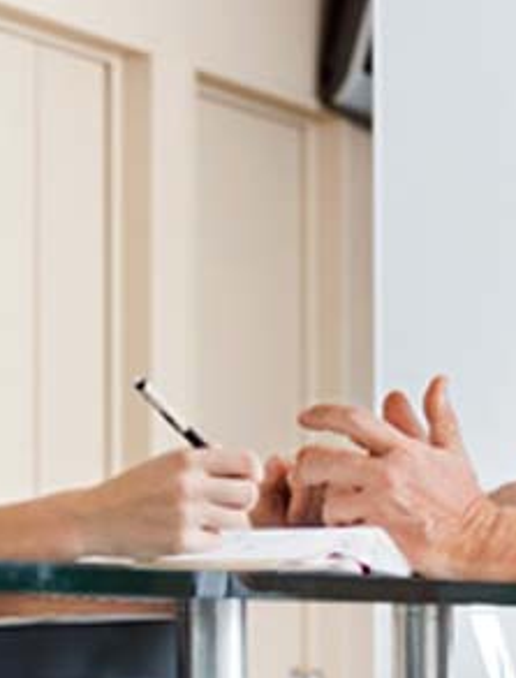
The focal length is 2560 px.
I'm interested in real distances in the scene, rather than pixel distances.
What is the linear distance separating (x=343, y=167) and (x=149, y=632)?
502 centimetres

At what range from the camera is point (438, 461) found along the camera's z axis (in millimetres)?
2277

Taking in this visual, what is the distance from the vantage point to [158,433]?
239 inches

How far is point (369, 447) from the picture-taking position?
2.32 m

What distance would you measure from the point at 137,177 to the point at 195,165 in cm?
28

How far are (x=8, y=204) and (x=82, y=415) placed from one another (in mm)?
545

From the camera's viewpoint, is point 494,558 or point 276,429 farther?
point 276,429

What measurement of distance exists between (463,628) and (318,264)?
3207mm

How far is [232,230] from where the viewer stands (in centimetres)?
672

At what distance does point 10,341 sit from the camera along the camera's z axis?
18.8 ft

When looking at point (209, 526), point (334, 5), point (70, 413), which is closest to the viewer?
point (209, 526)

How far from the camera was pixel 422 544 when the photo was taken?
2.19m

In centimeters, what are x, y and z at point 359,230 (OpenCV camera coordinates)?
(28, -30, 720)

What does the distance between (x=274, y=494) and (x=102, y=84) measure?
3617 millimetres

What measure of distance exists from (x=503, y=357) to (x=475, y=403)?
9cm

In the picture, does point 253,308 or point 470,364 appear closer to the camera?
point 470,364

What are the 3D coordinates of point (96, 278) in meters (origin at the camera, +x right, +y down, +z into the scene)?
(-0.38, -0.14, 6.07)

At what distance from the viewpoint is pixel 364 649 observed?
6.90 metres

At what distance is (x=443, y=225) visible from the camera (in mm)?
4527

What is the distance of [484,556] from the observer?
84.9 inches

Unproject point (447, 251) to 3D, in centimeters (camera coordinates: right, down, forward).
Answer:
(33, -15, 451)

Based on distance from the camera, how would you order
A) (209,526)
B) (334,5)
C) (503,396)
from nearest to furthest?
(209,526)
(503,396)
(334,5)
